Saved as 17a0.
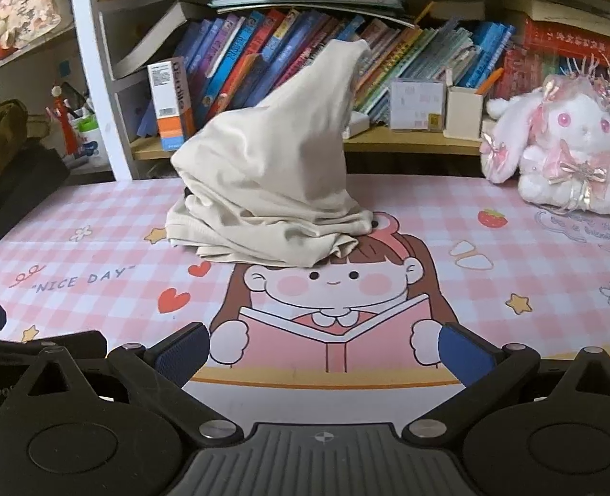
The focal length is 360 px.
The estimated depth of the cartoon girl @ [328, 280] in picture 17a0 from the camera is 32.3 cm.
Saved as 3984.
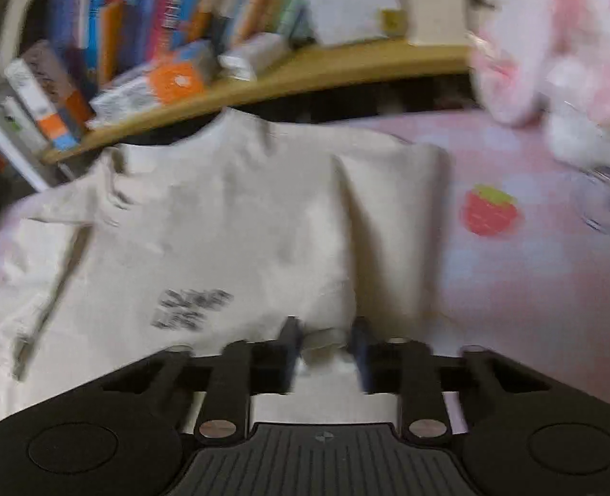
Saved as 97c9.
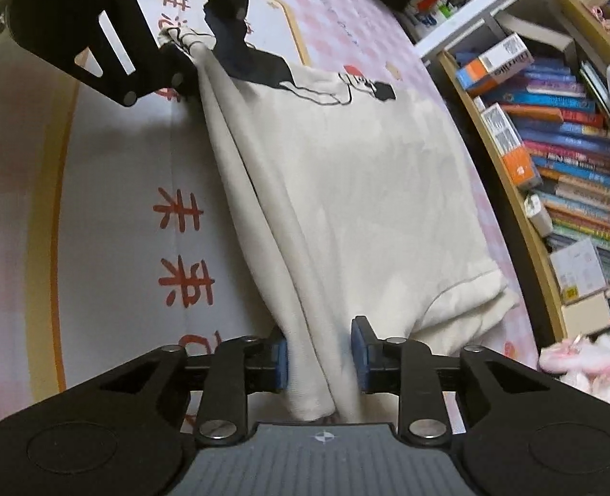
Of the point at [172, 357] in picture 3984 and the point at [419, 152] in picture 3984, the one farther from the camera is the point at [419, 152] in picture 3984.
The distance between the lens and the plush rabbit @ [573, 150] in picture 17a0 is 33.6 cm.
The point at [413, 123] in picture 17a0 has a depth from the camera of 49.7 cm.
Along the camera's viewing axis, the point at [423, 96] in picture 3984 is 28.7 cm out.
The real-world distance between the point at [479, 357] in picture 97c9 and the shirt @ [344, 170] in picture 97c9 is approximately 18.1 cm.
